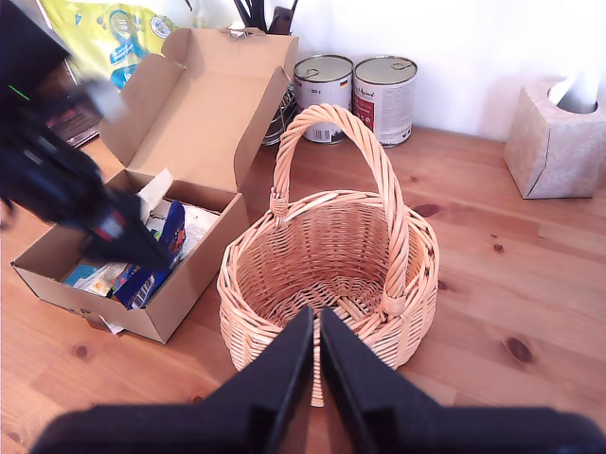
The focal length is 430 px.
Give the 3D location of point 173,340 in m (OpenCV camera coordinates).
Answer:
(-0.153, 0.126, 0.485)

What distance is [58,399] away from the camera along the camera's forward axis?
17.42 inches

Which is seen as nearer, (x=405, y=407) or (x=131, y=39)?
(x=405, y=407)

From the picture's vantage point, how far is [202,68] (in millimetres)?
696

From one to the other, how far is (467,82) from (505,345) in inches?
17.23

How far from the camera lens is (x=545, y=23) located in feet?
1.941

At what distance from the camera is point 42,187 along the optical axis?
31.0 cm

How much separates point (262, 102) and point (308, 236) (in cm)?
20.0

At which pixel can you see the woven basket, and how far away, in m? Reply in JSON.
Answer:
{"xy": [332, 256], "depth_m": 0.517}

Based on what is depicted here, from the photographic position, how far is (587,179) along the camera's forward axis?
1.939 ft

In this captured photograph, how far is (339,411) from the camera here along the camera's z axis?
0.309ft

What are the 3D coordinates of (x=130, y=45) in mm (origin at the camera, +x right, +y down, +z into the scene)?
(-344, -354, 830)

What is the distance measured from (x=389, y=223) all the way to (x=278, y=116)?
18.97 inches

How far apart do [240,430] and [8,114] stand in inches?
12.94

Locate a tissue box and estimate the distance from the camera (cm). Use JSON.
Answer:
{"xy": [554, 143], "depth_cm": 55.3}

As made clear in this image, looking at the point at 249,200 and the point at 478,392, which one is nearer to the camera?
the point at 478,392

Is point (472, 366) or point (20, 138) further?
point (472, 366)

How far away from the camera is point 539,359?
438mm

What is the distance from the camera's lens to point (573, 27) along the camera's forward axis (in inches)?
22.82
